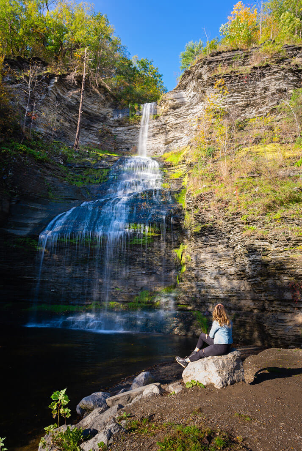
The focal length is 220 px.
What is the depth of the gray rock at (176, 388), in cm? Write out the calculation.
Edges: (167, 387), (183, 387)
True size ≈ 30.4 cm
Apparent size = 183 − 167 = 16 px
Distance from the camera = focal length × true size / apparent size = 220 × 30.4 / 16 = 418.0 cm
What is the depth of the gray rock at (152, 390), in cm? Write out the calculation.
Edges: (142, 393), (161, 389)
True size ≈ 37.5 cm
Apparent size = √((161 − 142)² + (393 − 389)²) = 19 px
Distance from the camera = focal length × true size / apparent size = 220 × 37.5 / 19 = 434.2 cm
